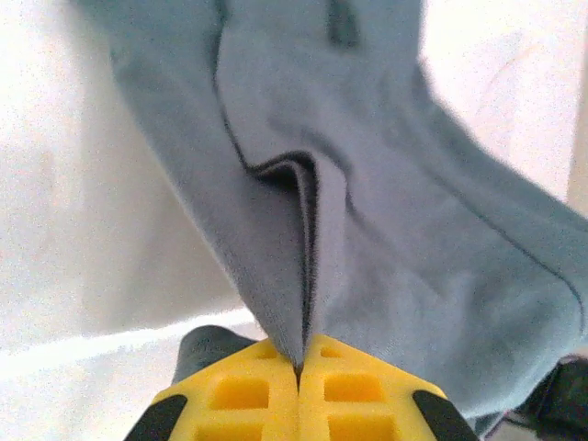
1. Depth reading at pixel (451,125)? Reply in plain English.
From where the picture was taken, pixel (451,125) is about 0.302 m away.
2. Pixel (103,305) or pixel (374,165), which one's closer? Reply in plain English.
Between pixel (374,165) and pixel (103,305), the lens is nearest to pixel (103,305).
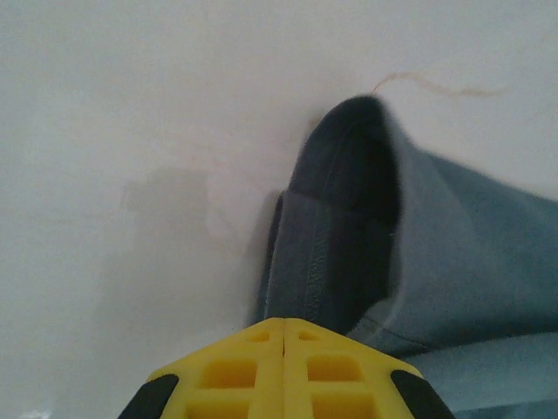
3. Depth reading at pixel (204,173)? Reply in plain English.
From where the picture was taken, pixel (204,173) is about 0.140 m away.
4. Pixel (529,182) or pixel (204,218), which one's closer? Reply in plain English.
Between pixel (204,218) and pixel (529,182), the lens is nearest to pixel (204,218).
